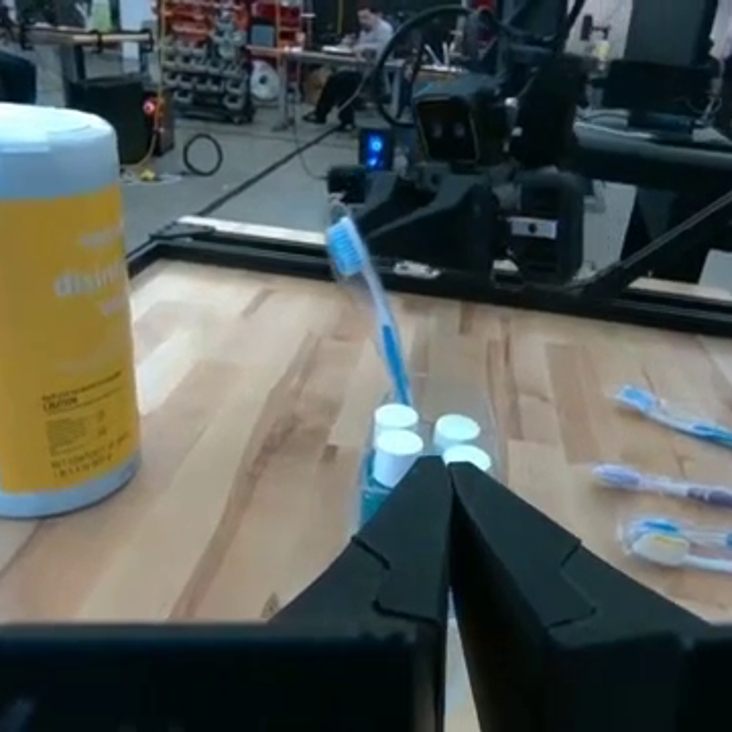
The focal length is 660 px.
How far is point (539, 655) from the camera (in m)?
0.060
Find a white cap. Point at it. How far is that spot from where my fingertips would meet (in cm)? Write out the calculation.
Where the fingertips would meet: pixel (447, 488), depth ≈ 11.0 cm
White cap: pixel (401, 446), depth ≈ 32.7 cm
Ahead = object depth − fingertip depth = 32.7 − 11.0 = 21.7 cm
Right of the fingertips ≈ -0.2 cm
Down from the fingertips ≈ 1.7 cm
Distance = √(ahead² + right² + down²) = √(21.7² + (-0.2)² + 1.7²) = 21.8 cm
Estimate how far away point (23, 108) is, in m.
0.359
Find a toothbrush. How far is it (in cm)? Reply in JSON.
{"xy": [635, 397], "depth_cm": 58.5}
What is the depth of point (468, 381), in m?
0.593
